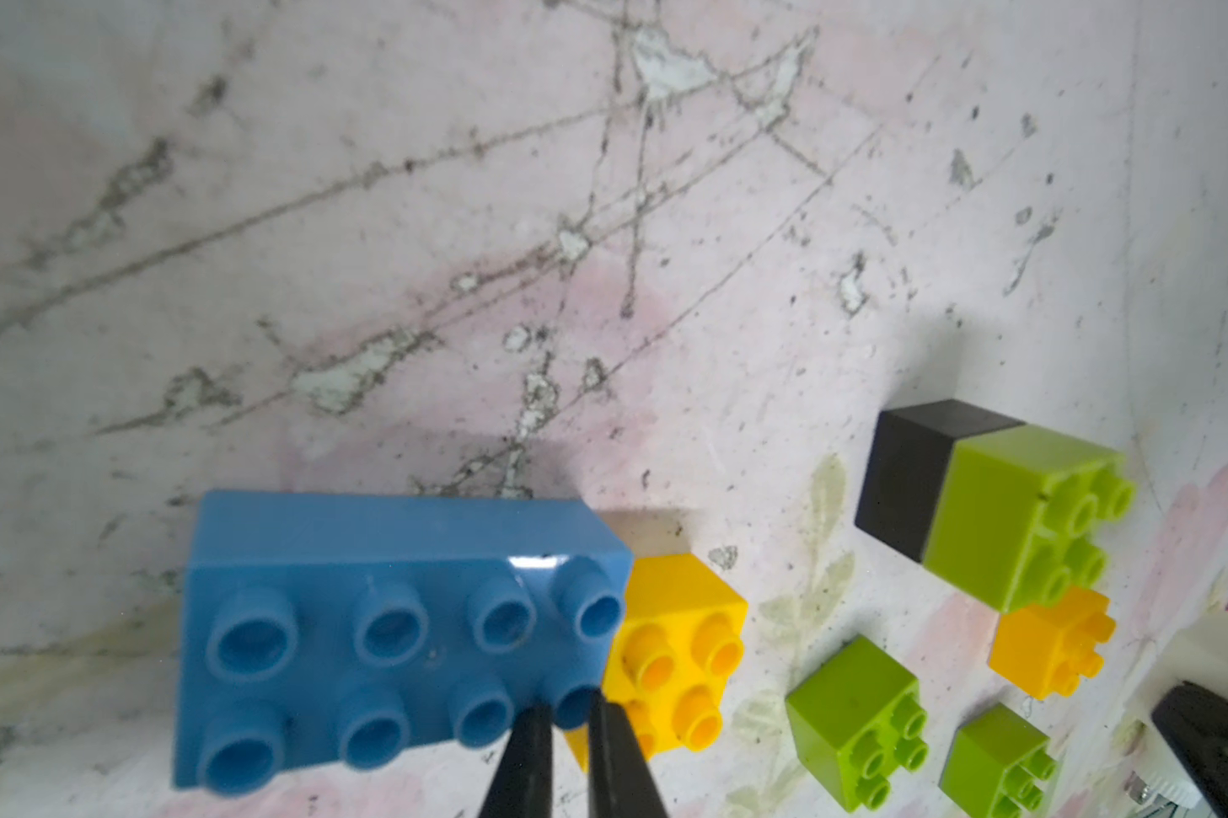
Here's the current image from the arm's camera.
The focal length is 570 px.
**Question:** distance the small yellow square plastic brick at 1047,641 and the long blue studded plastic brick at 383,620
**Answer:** 23.2 cm

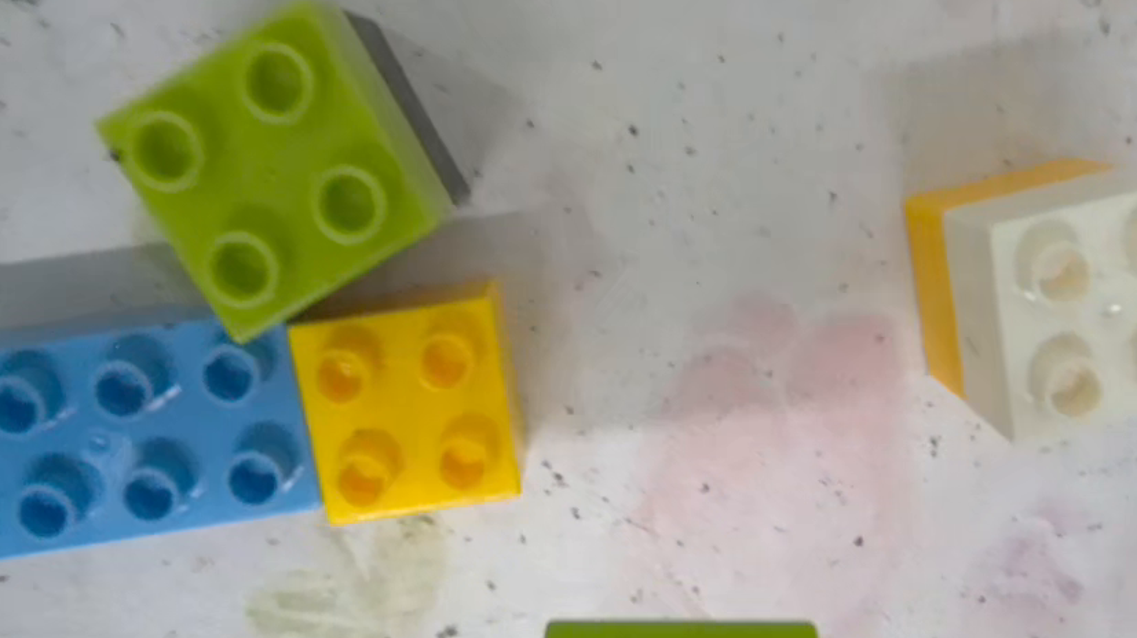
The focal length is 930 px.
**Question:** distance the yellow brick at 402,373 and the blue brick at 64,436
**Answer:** 5.3 cm

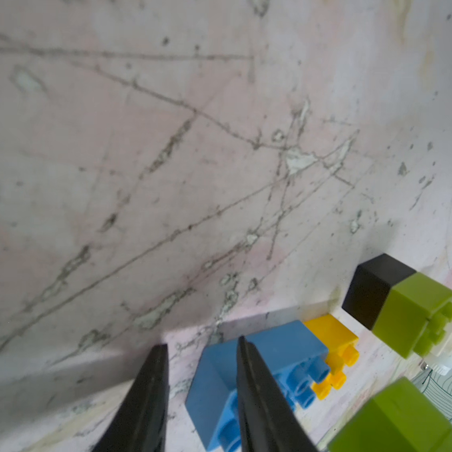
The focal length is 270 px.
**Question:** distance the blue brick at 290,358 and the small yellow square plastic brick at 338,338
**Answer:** 4.6 cm

